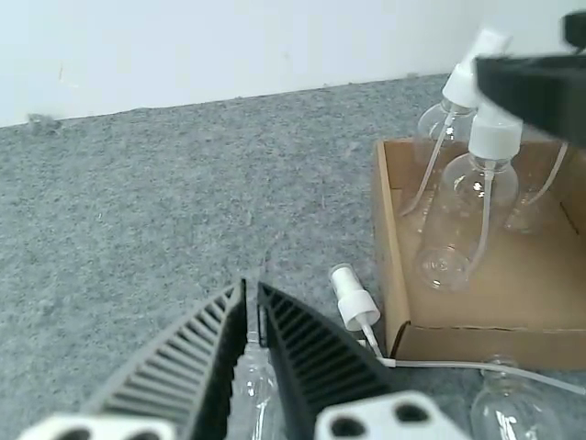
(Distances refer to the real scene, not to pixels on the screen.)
Input: Now find how far pixel (102, 208) is from pixel (524, 222).
Output: 389 mm
Input: From the camera's viewpoint, is pixel (102, 208) closer in than pixel (97, 140)?
Output: yep
Input: Range to pixel (524, 222)?
Output: 362 mm
